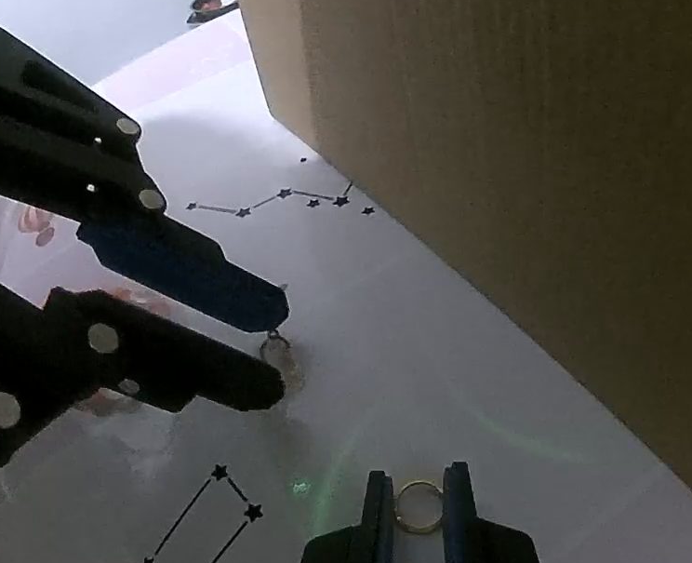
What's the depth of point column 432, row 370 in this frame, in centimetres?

The camera is 14.8 centimetres from point column 432, row 370.

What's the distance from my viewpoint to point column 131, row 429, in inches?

I'd estimate 6.2 inches.

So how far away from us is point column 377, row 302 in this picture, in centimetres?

Looks like 16.9 centimetres.

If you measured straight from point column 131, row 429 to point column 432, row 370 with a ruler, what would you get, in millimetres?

Estimated: 89 millimetres.

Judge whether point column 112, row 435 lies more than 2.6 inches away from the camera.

yes

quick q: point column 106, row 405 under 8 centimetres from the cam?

no

